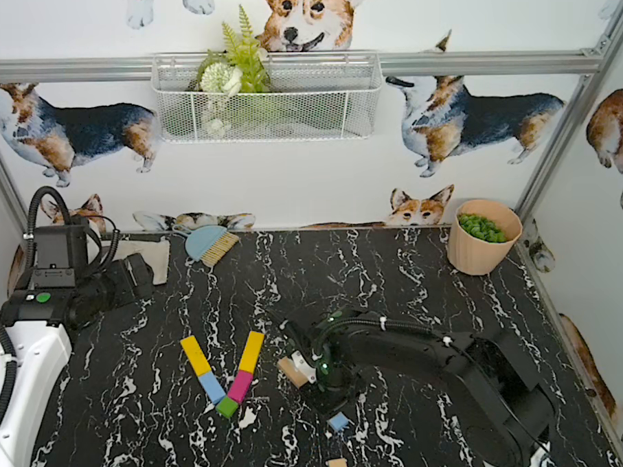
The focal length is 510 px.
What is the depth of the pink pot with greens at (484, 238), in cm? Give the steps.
Edges: (475, 277), (493, 200)
Physical size ≈ 17.3 cm
Apparent size = √((493 - 475)² + (277 - 200)²) = 79 px
Distance = focal length × physical size / apparent size = 510 × 17.3 / 79 = 111.7 cm
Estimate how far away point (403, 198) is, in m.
1.228
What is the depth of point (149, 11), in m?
0.886
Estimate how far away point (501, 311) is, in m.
1.090
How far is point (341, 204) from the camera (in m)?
1.236
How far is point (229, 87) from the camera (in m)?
0.829
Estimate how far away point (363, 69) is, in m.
0.941
